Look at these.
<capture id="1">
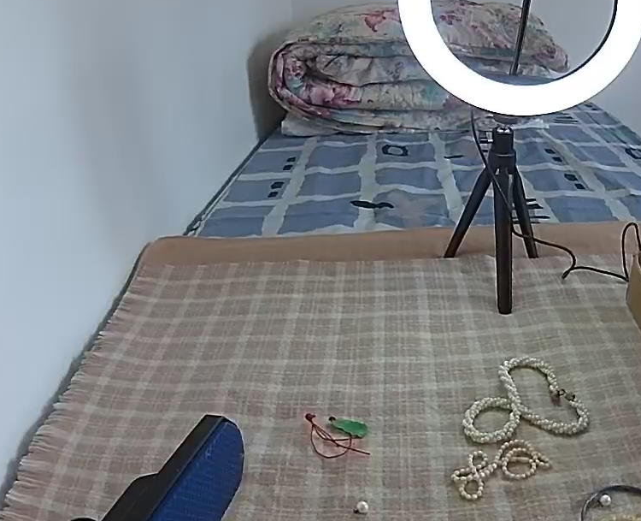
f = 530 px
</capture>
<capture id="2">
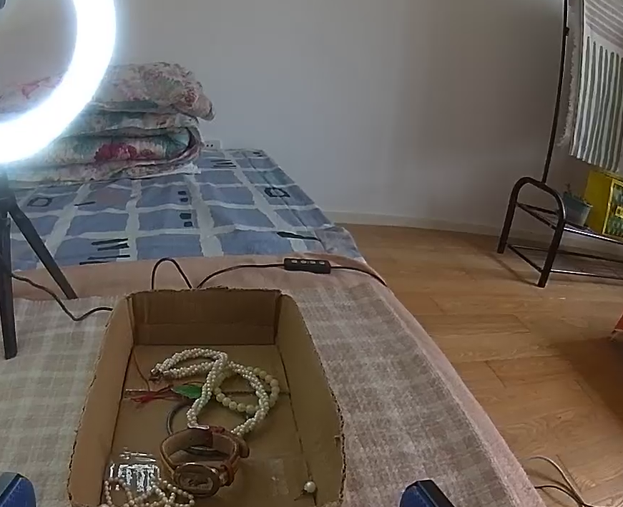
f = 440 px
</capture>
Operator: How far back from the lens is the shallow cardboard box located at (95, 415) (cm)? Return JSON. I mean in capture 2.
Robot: {"result_cm": 27.2}
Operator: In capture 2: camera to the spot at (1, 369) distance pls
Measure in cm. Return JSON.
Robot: {"result_cm": 35.5}
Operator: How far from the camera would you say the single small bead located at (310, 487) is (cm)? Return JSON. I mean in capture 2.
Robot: {"result_cm": 28.1}
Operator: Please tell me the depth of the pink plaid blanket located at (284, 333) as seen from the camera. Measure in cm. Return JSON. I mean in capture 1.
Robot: {"result_cm": 56.4}
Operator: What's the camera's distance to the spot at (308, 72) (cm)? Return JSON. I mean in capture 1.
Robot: {"result_cm": 125.6}
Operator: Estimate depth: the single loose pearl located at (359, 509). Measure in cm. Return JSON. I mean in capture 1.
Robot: {"result_cm": 35.3}
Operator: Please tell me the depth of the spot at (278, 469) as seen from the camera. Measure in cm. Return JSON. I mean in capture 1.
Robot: {"result_cm": 40.0}
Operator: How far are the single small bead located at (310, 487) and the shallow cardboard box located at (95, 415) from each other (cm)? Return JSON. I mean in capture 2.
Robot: {"result_cm": 16.5}
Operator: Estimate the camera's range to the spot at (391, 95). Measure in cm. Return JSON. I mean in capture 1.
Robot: {"result_cm": 124.6}
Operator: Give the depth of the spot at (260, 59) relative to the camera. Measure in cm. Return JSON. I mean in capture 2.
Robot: {"result_cm": 155.3}
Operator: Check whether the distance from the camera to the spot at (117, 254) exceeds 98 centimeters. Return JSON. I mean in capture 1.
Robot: {"result": false}
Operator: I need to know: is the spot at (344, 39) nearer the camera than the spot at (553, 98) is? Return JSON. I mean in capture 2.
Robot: {"result": true}
